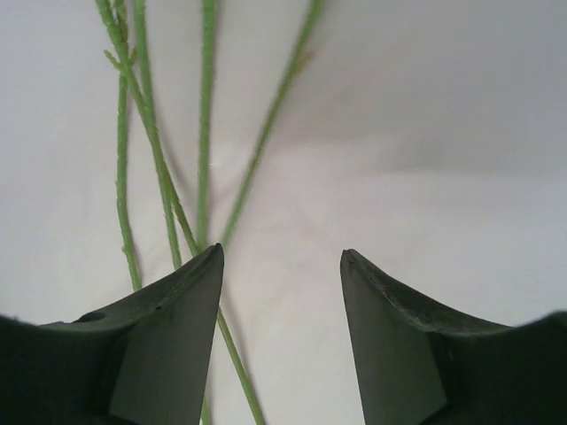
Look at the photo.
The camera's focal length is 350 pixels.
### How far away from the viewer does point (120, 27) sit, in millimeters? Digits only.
200

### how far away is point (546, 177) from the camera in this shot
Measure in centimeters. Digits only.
16.3

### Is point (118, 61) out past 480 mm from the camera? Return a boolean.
False

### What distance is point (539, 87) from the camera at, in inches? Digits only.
6.1

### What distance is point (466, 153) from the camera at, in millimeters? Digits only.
170

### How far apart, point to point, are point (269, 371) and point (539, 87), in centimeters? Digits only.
22.3

